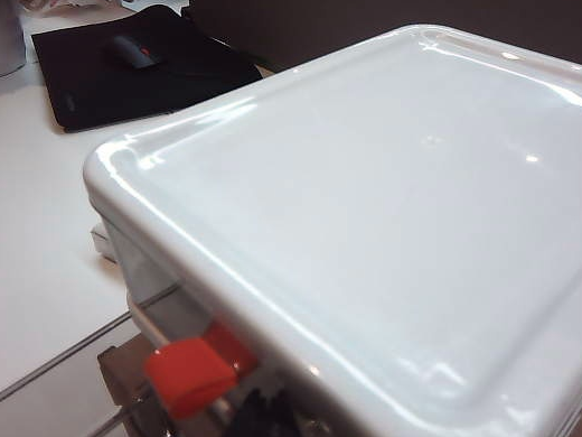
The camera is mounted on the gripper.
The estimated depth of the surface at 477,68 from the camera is 19 centimeters.
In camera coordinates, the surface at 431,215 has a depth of 12 centimeters.
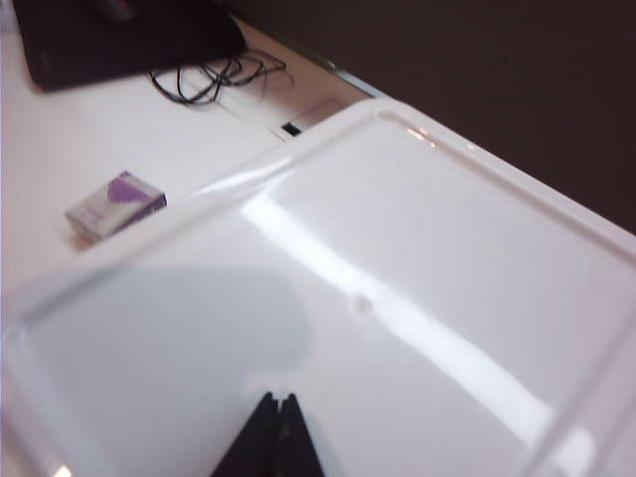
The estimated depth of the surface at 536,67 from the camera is 42 centimeters.
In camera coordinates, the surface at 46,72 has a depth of 58 centimeters.
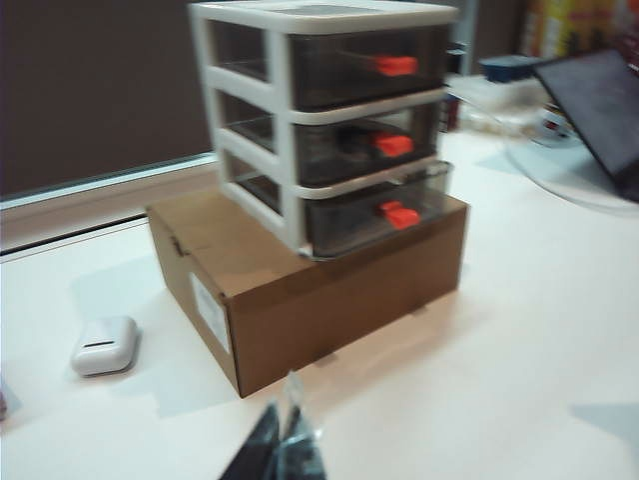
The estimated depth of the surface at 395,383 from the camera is 34 centimeters.
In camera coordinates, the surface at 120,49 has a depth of 59 centimeters.
